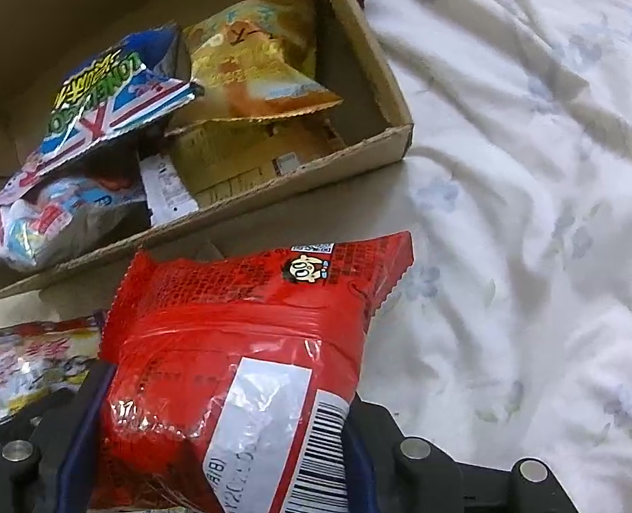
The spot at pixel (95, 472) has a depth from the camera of 79 mm.
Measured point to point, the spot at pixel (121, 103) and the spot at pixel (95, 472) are 178 mm apart.
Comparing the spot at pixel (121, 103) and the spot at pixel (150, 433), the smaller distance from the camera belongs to the spot at pixel (150, 433).
